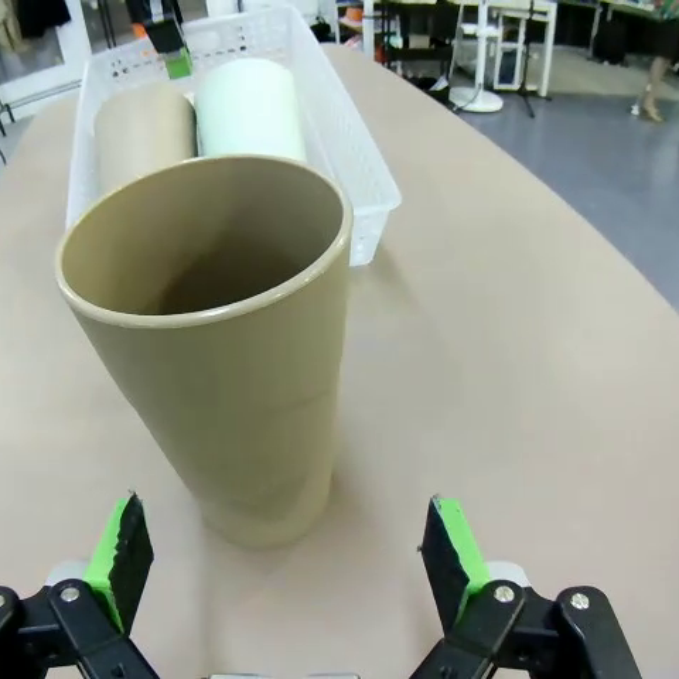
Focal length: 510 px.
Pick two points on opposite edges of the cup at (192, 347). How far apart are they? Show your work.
Real size ~ 7.4 cm
Edges: (90, 342), (340, 355)
Apparent size = sqrt((340 - 90)**2 + (355 - 342)**2) = 250 px
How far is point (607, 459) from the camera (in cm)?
24.3
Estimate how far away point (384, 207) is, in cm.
30.4
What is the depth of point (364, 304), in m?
0.344
